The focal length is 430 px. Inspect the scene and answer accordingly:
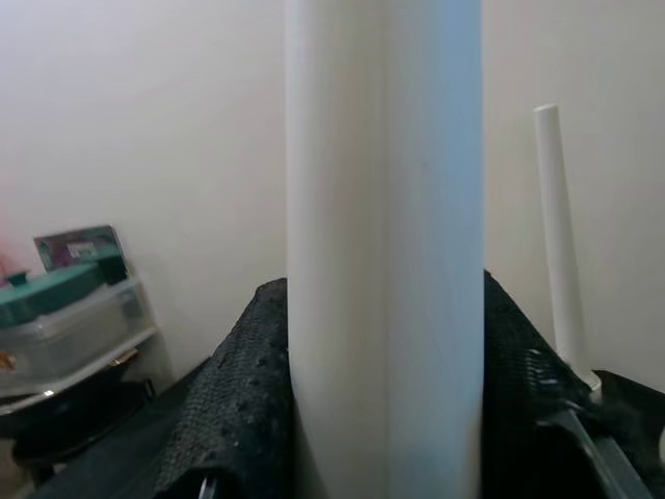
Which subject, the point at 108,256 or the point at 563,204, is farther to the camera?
the point at 108,256

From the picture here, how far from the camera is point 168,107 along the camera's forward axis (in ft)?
2.782

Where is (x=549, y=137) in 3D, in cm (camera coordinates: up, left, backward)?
(14.1, -26.4, -52.6)

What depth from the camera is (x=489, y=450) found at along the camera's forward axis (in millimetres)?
60

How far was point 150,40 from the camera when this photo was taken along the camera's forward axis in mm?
825

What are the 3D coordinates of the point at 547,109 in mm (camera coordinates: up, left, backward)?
(173, -257, -518)

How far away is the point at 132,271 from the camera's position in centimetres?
101.8

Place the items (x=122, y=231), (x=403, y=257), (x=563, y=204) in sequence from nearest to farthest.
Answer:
(x=403, y=257), (x=563, y=204), (x=122, y=231)

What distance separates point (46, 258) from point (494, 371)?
1276 mm

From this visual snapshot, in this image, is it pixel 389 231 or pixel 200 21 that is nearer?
pixel 389 231

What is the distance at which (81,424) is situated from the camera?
0.886 metres

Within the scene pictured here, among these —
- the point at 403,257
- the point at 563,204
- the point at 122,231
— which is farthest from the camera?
the point at 122,231

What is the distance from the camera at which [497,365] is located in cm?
6.1

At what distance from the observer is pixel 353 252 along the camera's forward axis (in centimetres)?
5.8

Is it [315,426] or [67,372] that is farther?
[67,372]

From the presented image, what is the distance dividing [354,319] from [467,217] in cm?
2.2

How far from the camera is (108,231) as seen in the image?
3.254 ft

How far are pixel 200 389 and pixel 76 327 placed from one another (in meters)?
0.994

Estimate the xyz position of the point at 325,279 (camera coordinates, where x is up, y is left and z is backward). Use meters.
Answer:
(-0.004, 0.002, -0.059)

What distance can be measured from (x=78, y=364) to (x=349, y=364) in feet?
3.309

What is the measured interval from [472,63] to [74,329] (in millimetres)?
1019

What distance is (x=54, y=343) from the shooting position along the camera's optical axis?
843 mm

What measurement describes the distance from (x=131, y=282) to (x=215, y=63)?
0.562 metres
